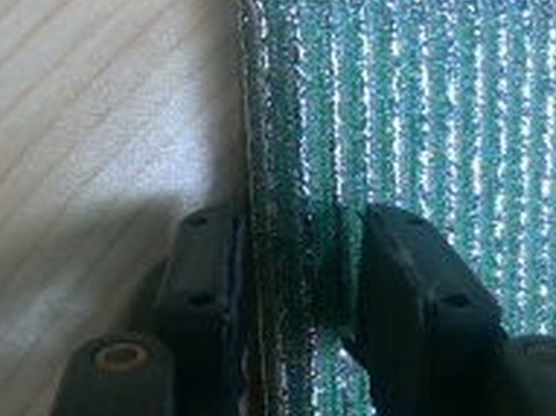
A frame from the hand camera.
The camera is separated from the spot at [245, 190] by 3.9 inches.
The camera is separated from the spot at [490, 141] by 4.7 inches.
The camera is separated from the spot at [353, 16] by 3.9 inches.
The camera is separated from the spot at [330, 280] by 4.0 inches.
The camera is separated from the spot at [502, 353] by 2.9 inches.
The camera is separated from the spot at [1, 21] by 3.8 inches.
